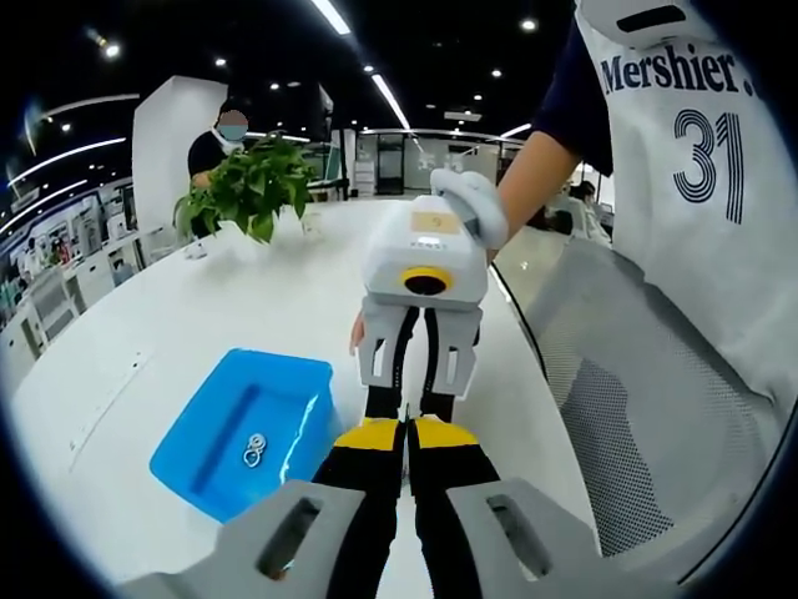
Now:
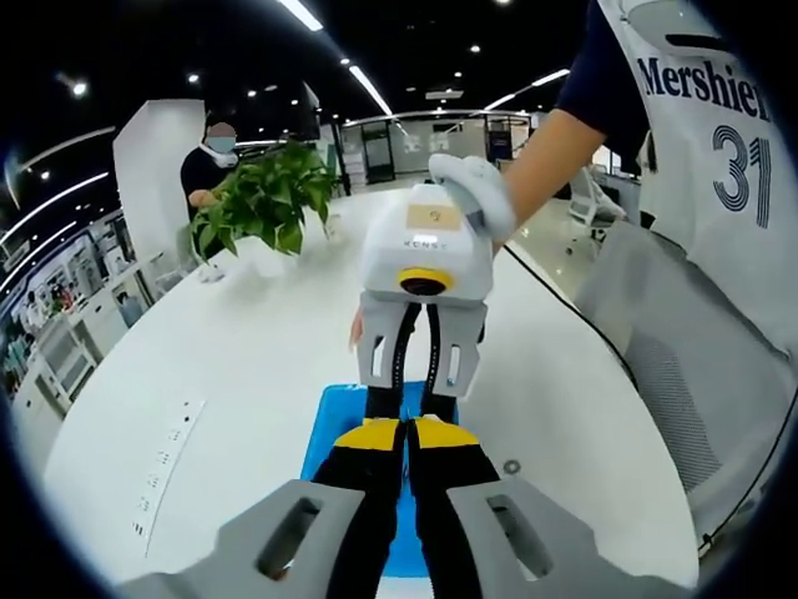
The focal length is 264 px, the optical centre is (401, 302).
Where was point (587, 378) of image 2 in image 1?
[504, 399]
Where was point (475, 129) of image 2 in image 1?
[490, 155]
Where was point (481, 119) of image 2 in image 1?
[497, 145]
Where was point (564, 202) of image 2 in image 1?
[563, 237]
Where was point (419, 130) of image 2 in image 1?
[435, 148]
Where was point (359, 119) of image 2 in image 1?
[377, 128]
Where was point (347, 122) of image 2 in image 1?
[364, 130]
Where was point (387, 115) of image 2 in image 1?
[404, 129]
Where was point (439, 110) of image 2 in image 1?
[456, 131]
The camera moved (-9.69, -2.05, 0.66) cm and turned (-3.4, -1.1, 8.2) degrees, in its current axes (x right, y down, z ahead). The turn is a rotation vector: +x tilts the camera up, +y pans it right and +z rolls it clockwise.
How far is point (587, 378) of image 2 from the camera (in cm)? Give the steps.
Same point in image 1: (504, 399)
Lens distortion: too large to triangulate
Depth by eye ≈ 24.9 cm
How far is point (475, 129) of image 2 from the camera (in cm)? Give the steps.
Same point in image 1: (490, 155)
Lens distortion: too large to triangulate
Depth by eye ≈ 494.5 cm
